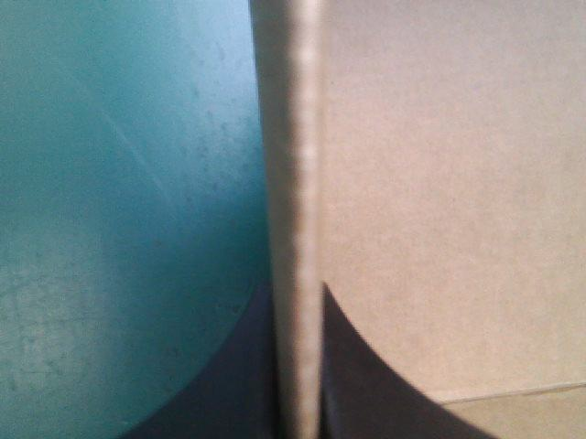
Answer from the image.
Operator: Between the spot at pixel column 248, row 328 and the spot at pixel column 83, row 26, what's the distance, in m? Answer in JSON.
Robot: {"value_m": 0.219}
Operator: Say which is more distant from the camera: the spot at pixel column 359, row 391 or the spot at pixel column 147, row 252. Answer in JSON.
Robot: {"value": "spot at pixel column 147, row 252"}
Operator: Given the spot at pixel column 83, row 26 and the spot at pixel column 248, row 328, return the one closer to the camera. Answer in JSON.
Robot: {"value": "spot at pixel column 248, row 328"}
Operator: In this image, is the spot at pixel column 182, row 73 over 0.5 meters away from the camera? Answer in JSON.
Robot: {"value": false}
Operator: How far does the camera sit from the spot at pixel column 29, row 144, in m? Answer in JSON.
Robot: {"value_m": 0.240}
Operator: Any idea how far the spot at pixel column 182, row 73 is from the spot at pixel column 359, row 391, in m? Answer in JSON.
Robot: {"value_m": 0.215}
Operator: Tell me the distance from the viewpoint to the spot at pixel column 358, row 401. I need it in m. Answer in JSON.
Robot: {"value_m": 0.067}
